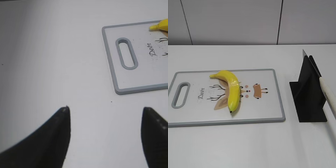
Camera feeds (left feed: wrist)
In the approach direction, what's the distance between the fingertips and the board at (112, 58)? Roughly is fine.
about 0.34 meters
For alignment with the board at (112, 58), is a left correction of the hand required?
no
